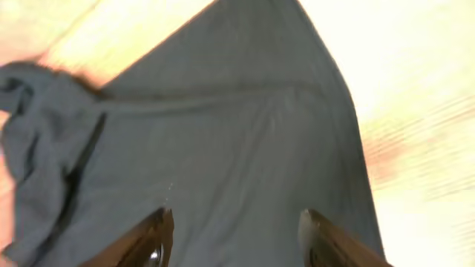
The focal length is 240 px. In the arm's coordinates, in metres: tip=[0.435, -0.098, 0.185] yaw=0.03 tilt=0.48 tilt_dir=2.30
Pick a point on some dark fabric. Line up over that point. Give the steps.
Dark fabric: pixel (221, 123)
Going straight down, the gripper lands at: (288, 152)
Offset right in the image ≈ -0.084 m
Offset up in the image ≈ 0.032 m
Image right, in the arm's axes = (cos(yaw), sin(yaw)) = (cos(0.03), sin(0.03)) = (1.000, 0.030)
Image up, in the arm's axes = (-sin(yaw), cos(yaw)) = (-0.030, 1.000)
Move = offset right × image right + offset up × image up = -0.084 × (1.000, 0.030) + 0.032 × (-0.030, 1.000) = (-0.085, 0.029) m
Goal = tip + move = (0.435, -0.098) + (-0.085, 0.029) = (0.350, -0.069) m
Distance to move = √((-0.085)² + 0.029²) = 0.090 m
Lined up to begin with (within 0.02 m)? 0.090 ≥ 0.02, so no
